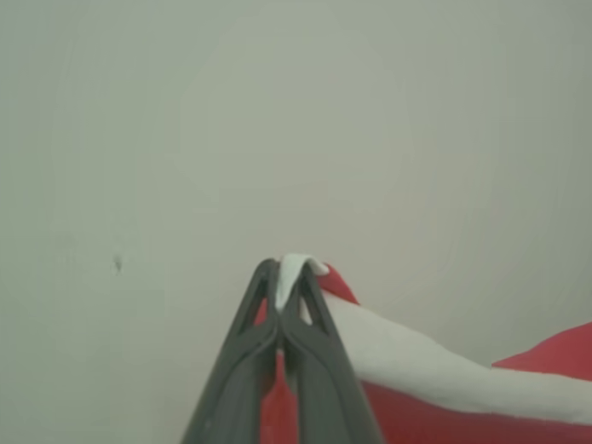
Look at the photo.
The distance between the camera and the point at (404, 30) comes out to 43.0 cm.
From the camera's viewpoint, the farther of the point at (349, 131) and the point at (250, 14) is the point at (349, 131).
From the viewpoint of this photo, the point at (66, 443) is 27.4 cm away.
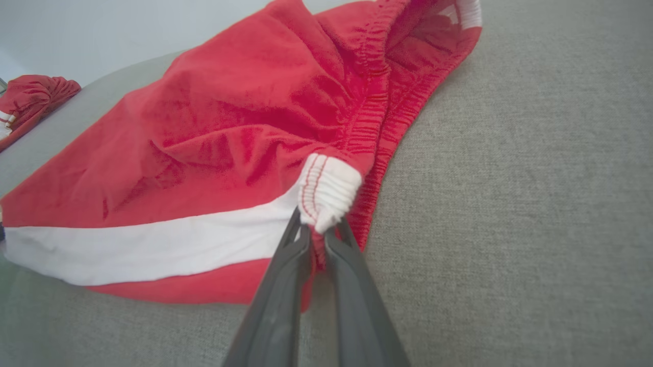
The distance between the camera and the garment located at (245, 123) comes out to 13.8 cm.
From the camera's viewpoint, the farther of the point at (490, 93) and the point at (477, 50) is the point at (477, 50).
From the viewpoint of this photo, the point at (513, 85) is 14.6 cm away.
